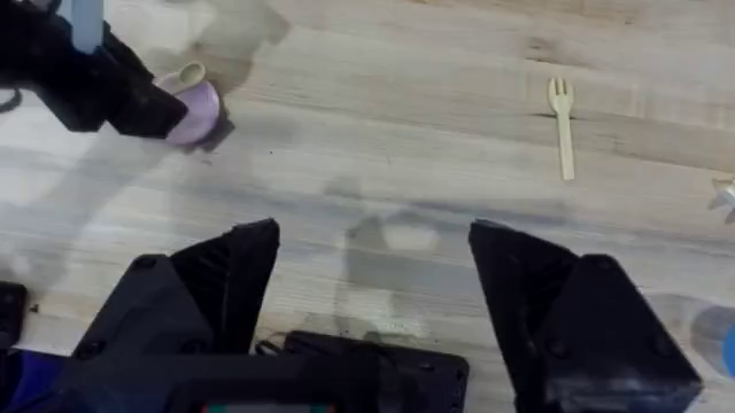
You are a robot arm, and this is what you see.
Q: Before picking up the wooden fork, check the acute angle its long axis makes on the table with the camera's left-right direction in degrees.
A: 89
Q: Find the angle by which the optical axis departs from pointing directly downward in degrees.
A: 2
